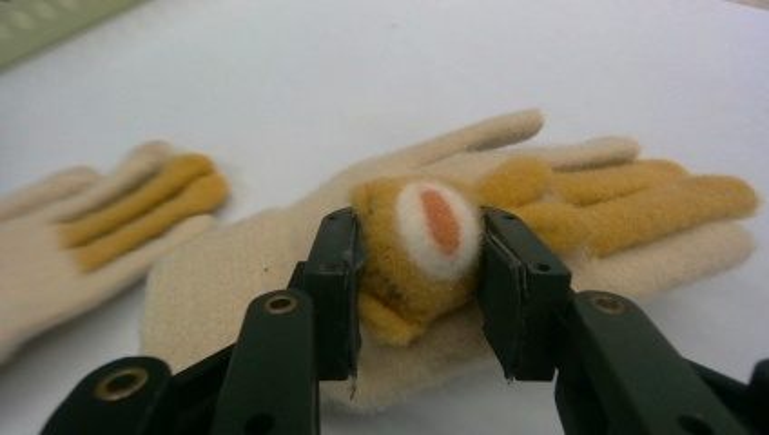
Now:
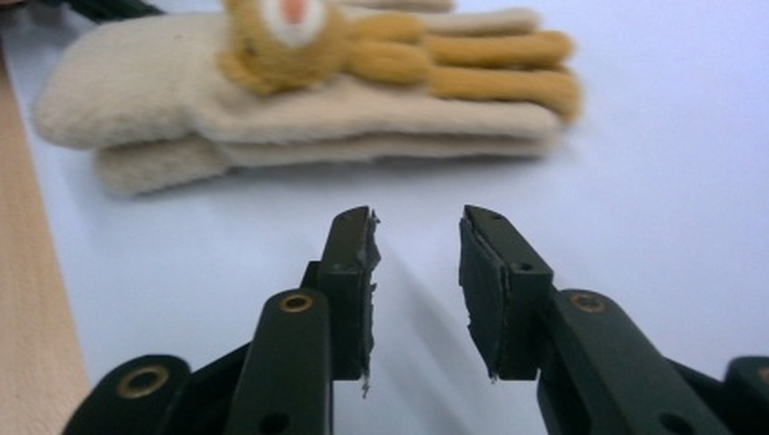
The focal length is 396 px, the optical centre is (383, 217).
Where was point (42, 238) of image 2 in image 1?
out of view
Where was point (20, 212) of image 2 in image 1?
out of view
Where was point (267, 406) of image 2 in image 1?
on the gripper
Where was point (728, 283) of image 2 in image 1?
hidden
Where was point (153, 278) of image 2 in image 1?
out of view
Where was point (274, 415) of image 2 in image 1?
on the gripper
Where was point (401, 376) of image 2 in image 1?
out of view
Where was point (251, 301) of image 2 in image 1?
out of view
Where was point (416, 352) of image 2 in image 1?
out of view
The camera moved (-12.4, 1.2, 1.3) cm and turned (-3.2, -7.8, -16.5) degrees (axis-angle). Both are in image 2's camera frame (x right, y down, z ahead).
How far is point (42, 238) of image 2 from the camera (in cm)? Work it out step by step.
Match in image 1: out of view, so can't triangulate
Depth ≈ 15.8 cm
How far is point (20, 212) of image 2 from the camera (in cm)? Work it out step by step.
Match in image 1: out of view, so can't triangulate
Depth ≈ 16.5 cm
